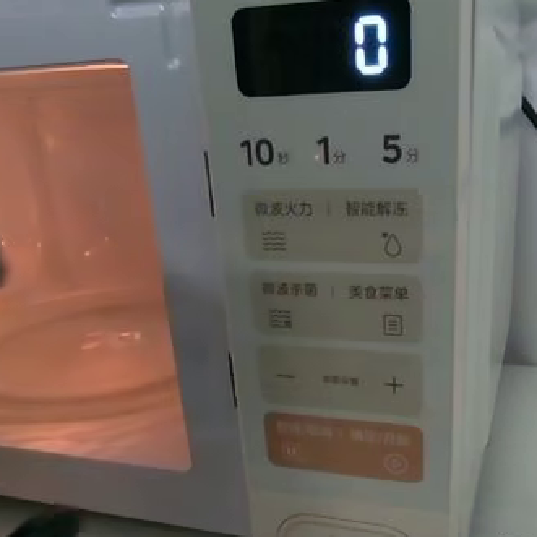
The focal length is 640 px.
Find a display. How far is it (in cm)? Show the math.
Pixel: (336, 46)
Endpoints: (236, 56), (411, 40)
Size in pixels = √((411 - 236)² + (56 - 40)²) = 176 px
Physical size ≈ 5.2 cm
Distance from the camera = focal length × physical size / size in pixels = 640 × 5.2 / 176 = 18.9 cm
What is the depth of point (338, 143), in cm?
18.9
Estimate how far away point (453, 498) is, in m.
0.226
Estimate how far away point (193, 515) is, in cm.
27.0
